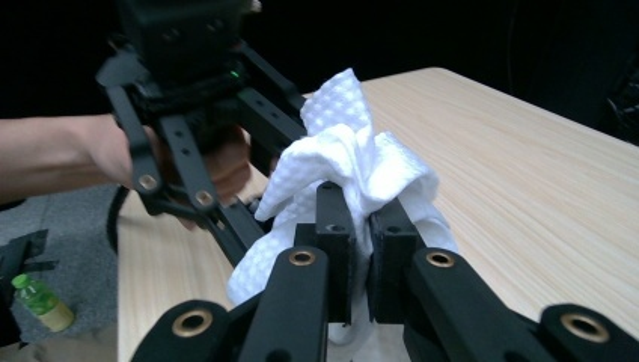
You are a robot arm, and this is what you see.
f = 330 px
**Question:** How far back is the point at (510, 159) relative to the wipe at (354, 159), as seen by the camera?
**Answer:** 31 cm

**Question:** How far back is the green bottle at (36, 302) relative to the point at (354, 189), as seen by the camera?
**Answer:** 77 cm

**Question:** Would you say the point at (77, 192) or the point at (67, 242) is farther from the camera?
**Answer:** the point at (77, 192)

